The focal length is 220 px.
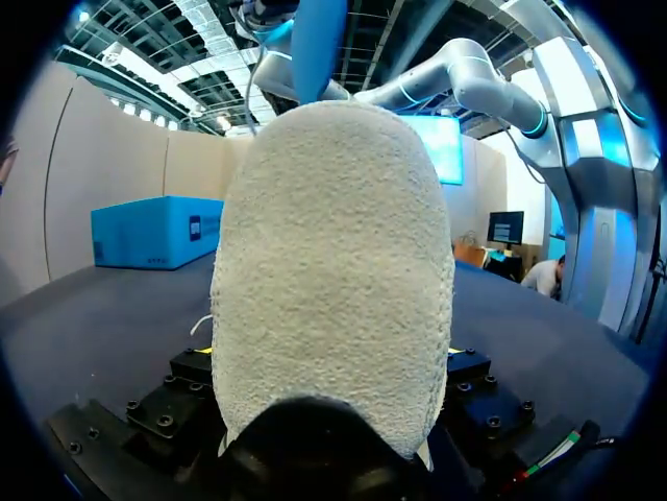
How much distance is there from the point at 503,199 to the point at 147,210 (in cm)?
338.4

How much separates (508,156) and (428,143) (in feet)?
5.932

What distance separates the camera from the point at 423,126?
1.623 m

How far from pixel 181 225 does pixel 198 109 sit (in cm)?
595.4

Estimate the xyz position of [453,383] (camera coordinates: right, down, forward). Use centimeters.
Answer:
(4.4, 4.6, 6.0)

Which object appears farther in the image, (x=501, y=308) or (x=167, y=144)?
(x=167, y=144)

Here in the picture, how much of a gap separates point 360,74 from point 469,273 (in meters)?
5.559

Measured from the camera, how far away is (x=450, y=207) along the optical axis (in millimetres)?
2023

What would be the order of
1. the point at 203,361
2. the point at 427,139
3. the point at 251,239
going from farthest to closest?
the point at 427,139 → the point at 203,361 → the point at 251,239

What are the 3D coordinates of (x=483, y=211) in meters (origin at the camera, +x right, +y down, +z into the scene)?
(1.814, -0.530, 2.156)

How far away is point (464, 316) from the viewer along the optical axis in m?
0.205

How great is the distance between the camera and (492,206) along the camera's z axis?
2.195 meters

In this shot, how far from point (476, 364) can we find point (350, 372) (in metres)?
0.061

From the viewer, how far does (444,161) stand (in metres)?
1.624

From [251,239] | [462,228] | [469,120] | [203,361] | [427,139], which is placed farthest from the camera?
[469,120]

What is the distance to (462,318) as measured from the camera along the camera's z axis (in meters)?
0.202

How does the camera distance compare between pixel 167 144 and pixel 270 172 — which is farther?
pixel 167 144

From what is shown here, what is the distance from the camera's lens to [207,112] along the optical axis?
4135mm

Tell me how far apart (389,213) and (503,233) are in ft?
8.863

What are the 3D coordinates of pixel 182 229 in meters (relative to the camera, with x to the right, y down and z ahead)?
(-0.301, -0.054, 0.371)

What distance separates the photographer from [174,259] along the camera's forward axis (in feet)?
1.126

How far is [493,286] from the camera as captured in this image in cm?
29.7

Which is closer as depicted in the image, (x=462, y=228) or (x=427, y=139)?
(x=427, y=139)
